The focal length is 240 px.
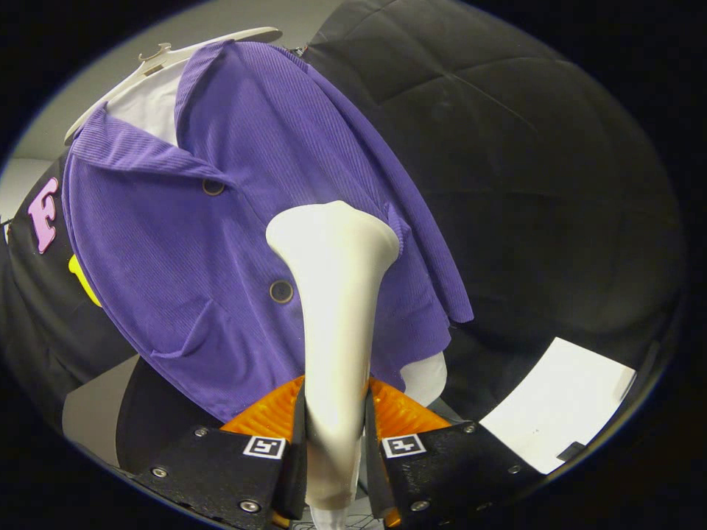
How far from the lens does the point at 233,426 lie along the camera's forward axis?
68 mm

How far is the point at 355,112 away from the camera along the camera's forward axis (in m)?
0.17

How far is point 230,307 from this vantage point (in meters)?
0.19

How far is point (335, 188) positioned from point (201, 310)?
6.65 inches

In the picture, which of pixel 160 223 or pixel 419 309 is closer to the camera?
pixel 160 223

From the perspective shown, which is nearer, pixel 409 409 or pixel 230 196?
pixel 409 409

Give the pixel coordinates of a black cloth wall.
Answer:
(517, 184)

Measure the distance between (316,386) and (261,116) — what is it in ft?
0.71

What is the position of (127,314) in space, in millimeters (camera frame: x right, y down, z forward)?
(-227, 55, 158)

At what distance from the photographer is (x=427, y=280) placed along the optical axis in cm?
21.4

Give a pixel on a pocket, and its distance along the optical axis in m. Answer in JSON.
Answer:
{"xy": [189, 342], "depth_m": 0.182}

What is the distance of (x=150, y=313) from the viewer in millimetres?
167

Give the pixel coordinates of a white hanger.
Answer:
[178,54]

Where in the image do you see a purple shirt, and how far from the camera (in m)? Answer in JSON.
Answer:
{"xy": [185, 258], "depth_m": 0.171}

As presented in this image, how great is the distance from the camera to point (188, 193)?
6.10 inches

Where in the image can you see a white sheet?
(554, 405)

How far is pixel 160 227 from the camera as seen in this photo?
155 millimetres

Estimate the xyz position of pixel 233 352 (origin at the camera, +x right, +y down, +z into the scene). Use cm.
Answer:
(-11.6, 9.8, 19.9)

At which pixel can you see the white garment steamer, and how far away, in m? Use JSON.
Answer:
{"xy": [332, 309], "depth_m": 0.115}

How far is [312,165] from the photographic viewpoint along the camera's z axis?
172 mm

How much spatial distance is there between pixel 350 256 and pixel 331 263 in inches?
0.41

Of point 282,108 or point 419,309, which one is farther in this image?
point 419,309

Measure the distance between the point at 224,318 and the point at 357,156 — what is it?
7.87 inches
